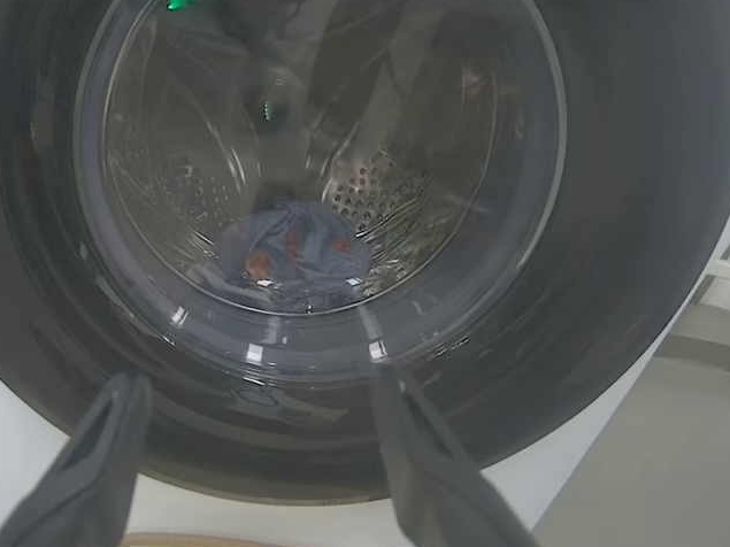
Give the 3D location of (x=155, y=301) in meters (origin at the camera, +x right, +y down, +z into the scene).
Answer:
(-0.138, 0.019, 0.354)

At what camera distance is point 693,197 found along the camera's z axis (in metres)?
0.33

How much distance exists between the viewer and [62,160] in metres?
0.29

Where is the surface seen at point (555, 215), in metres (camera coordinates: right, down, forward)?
(0.110, -0.033, 0.345)

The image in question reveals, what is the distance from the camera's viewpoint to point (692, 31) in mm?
285

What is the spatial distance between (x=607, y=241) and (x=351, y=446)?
201mm

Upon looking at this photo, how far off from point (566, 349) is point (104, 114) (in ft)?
1.02

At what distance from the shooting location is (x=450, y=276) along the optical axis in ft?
1.32

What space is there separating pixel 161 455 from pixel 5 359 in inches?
4.55

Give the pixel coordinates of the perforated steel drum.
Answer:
(381,194)

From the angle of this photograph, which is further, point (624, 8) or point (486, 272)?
point (486, 272)

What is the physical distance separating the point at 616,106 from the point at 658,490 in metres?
0.77

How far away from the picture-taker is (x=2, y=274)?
11.20 inches

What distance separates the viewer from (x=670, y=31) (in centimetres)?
28.6

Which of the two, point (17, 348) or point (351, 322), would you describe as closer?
point (17, 348)

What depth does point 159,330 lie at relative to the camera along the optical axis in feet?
1.15

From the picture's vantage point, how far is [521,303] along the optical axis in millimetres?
370
